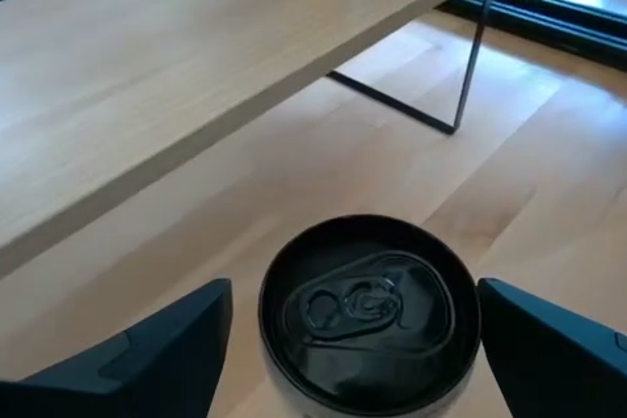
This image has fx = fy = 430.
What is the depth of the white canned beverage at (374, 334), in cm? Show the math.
True size ~ 5.1 cm
Endpoints: (261, 334), (480, 334)
Size in pixels = 480 - 261 = 219 px
Depth = focal length * true size / size in pixels = 430 * 5.1 / 219 = 10.0 cm
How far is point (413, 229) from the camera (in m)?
0.12
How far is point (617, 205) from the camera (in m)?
0.32
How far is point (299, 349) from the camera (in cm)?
9.9
